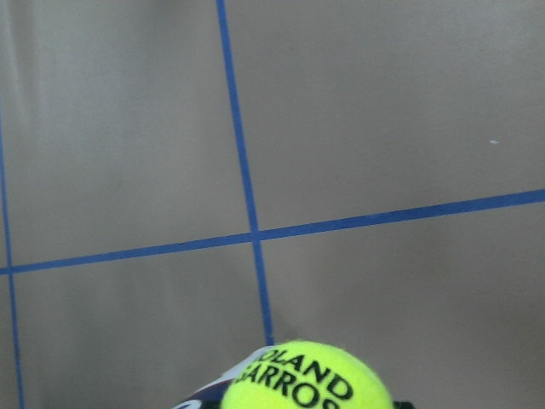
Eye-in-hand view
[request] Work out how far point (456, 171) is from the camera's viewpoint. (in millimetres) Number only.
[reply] 344
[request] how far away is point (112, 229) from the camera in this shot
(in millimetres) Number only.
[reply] 495
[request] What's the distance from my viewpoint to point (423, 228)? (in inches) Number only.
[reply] 13.9
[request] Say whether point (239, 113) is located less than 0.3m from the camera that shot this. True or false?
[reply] False.
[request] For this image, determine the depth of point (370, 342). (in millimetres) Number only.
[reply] 368
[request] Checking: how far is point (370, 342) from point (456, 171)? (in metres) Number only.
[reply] 0.175
